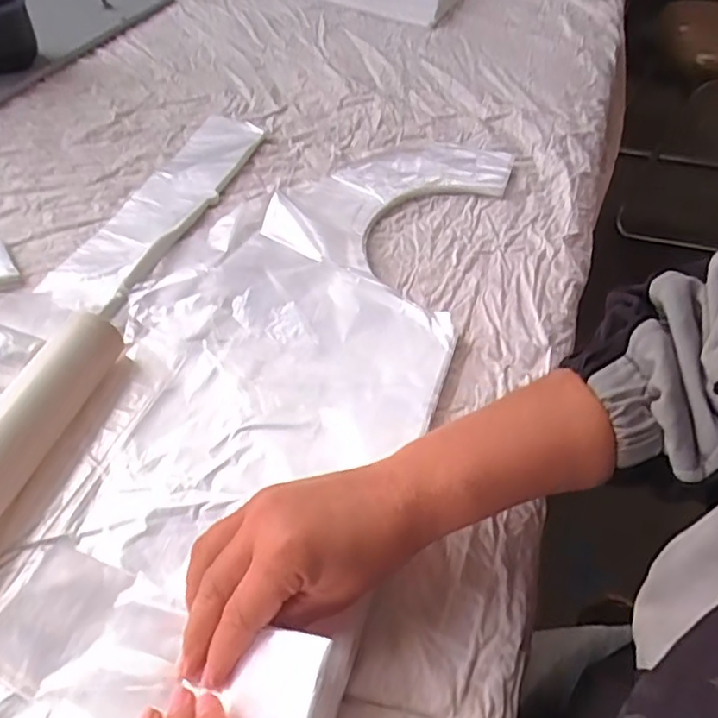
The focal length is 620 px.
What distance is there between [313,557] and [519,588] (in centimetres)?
13.3

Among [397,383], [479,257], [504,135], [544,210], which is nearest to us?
[397,383]

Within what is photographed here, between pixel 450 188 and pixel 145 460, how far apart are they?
367mm

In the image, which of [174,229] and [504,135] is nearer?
[174,229]

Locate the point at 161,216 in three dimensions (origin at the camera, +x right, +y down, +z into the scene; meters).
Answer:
(-0.168, -0.122, 0.531)

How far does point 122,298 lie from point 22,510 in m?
0.165

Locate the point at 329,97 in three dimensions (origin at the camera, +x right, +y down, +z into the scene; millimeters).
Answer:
(-33, -286, 682)

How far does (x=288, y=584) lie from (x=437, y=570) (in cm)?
10.1

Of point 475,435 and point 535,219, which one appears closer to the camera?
point 475,435

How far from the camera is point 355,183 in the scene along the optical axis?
1.852 feet

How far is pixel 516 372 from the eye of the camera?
438 mm

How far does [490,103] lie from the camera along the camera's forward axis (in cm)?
69.0

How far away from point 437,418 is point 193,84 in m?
0.522

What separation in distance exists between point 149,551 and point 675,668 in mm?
265

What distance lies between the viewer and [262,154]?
0.611 meters

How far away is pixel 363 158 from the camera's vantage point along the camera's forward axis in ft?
1.972

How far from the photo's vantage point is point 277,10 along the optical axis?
0.859 m

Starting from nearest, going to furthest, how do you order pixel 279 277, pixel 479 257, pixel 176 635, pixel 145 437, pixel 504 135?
pixel 176 635 < pixel 145 437 < pixel 279 277 < pixel 479 257 < pixel 504 135

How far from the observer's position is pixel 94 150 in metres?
0.605

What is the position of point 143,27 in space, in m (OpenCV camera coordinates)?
(-0.278, -0.429, 0.805)

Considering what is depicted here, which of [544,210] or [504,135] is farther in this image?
[504,135]

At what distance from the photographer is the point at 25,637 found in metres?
0.295

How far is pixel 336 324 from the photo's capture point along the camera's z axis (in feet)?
1.457
